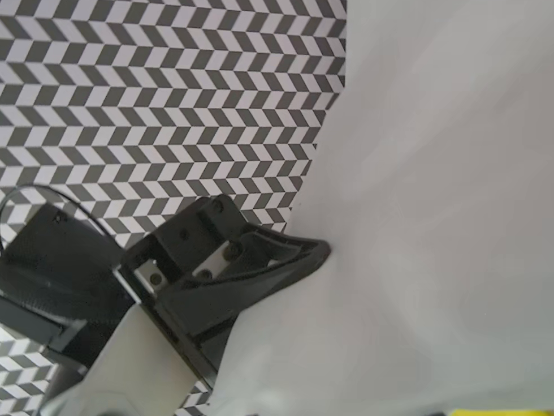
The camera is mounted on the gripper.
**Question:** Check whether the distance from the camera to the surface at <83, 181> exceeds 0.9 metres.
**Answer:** no

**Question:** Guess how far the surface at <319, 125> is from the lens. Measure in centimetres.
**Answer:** about 64.4 centimetres

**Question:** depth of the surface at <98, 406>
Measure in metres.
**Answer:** about 0.156 metres

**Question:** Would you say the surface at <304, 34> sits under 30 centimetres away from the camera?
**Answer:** no

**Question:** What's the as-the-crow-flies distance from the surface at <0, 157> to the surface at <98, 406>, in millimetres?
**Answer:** about 516 millimetres

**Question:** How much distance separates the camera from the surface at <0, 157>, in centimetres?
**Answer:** about 54.4 centimetres

